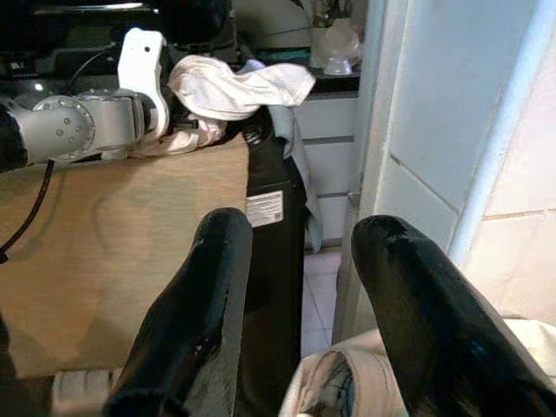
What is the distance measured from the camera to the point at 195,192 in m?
0.427

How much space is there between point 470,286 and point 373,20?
1.118 ft

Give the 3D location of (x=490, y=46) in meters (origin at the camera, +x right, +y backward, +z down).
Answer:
(0.137, -0.217, -0.100)

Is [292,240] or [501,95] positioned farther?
[292,240]

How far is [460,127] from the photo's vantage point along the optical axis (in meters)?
0.252

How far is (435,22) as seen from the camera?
0.873ft

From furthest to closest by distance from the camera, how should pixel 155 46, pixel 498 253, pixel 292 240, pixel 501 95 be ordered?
pixel 292 240, pixel 155 46, pixel 498 253, pixel 501 95

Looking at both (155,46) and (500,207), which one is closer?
(500,207)

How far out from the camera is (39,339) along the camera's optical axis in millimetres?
477

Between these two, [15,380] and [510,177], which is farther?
[15,380]

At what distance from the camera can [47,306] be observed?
0.455 m

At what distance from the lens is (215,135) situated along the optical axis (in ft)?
1.468

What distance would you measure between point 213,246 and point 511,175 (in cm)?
23.8

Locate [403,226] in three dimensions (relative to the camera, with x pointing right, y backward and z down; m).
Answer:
(0.033, -0.088, 0.005)

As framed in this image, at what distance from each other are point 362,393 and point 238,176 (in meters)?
0.271

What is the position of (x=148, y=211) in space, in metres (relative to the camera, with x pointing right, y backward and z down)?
(-0.151, -0.424, 0.008)

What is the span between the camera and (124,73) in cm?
38.0

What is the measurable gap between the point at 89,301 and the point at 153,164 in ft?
0.684

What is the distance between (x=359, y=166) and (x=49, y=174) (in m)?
0.341

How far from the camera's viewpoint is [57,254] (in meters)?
0.423

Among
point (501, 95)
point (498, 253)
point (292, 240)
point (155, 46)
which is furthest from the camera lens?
point (292, 240)

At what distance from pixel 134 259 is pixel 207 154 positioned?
0.538ft

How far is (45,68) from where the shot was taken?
2.262 ft
